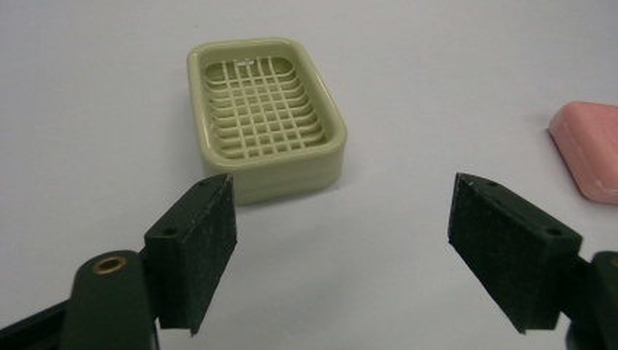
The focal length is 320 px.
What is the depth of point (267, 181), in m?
0.174
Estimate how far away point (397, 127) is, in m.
0.236
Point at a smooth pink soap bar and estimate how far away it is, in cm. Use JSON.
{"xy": [589, 149], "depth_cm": 20.7}
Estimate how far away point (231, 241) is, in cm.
9.5
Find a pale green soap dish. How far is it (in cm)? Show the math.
Position in the image: (266, 121)
Opposite edges: (197, 129), (333, 103)
Size in the image = √((333 - 197)² + (129 - 103)²) = 138 px
True size ≈ 8.3 cm
Depth = focal length · true size / size in the image = 320 · 8.3 / 138 = 19.2 cm
